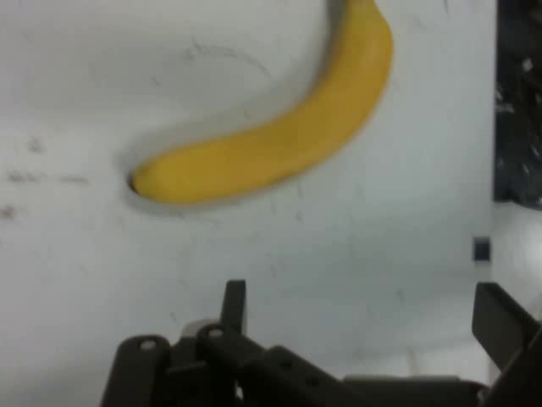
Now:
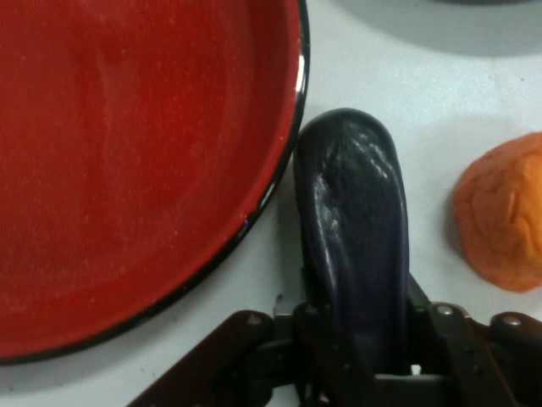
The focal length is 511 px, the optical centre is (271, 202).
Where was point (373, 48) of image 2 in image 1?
out of view
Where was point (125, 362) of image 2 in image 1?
out of view
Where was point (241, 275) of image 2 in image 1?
out of view
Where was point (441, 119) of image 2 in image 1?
out of view
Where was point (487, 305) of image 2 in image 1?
out of view
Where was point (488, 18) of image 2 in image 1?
out of view
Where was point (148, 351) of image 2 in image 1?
out of view
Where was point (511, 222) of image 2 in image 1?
out of view
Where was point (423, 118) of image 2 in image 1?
out of view
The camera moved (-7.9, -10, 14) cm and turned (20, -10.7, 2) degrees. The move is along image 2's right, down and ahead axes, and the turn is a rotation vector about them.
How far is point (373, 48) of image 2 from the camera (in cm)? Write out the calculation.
Match in image 1: out of view, so can't triangulate
Depth by eye ≈ 23.5 cm
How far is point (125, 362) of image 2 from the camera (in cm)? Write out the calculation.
Match in image 1: out of view, so can't triangulate
Depth by eye ≈ 21.6 cm
